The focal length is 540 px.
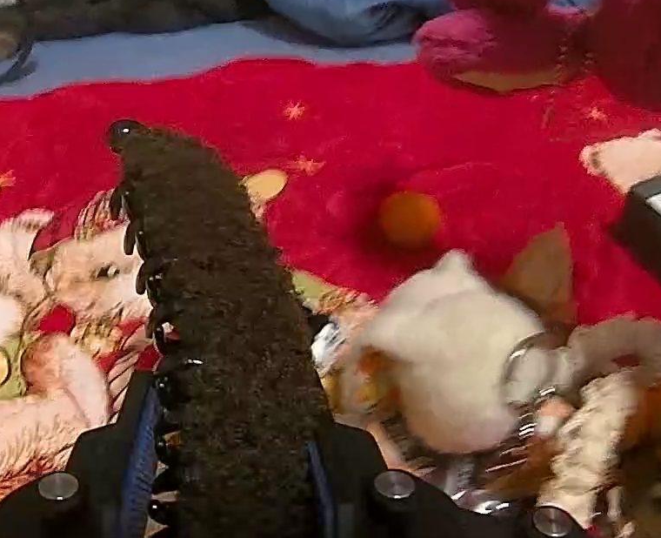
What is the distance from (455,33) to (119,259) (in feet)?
0.69

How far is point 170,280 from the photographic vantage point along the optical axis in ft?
0.38

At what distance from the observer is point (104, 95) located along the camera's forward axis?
43.3cm

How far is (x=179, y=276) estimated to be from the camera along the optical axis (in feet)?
0.38

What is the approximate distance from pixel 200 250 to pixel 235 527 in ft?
0.21

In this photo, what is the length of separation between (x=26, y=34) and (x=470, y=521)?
0.79 meters

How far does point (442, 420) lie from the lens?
0.527 feet

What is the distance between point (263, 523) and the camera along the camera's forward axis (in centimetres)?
8.9

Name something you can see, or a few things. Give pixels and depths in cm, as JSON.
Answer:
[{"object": "red blanket", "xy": [47, 117], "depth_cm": 39.5}]

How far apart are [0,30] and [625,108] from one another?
825 millimetres

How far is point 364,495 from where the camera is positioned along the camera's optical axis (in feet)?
0.28

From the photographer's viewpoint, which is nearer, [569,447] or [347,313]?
[569,447]

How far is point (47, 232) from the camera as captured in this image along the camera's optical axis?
0.29m

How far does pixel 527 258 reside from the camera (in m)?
0.27

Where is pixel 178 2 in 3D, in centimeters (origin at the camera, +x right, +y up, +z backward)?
(-21.3, 39.8, -69.7)

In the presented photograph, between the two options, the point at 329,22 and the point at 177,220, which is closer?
the point at 177,220

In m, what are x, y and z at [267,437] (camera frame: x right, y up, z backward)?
(-0.011, -0.033, -0.099)
